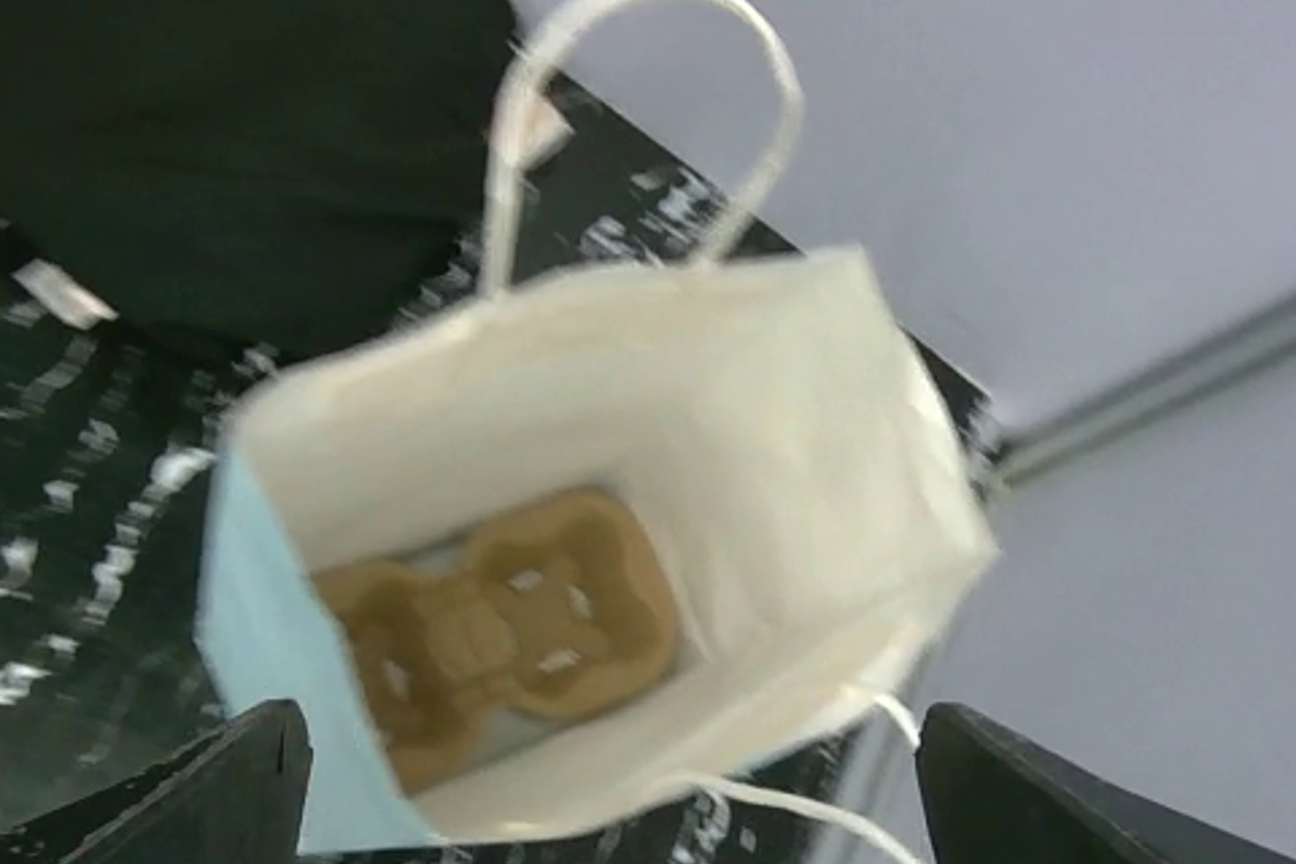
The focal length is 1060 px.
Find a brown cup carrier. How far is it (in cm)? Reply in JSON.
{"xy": [549, 625], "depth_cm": 54.2}
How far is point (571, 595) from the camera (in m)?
0.551
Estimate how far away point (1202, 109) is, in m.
0.498
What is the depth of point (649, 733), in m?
0.394
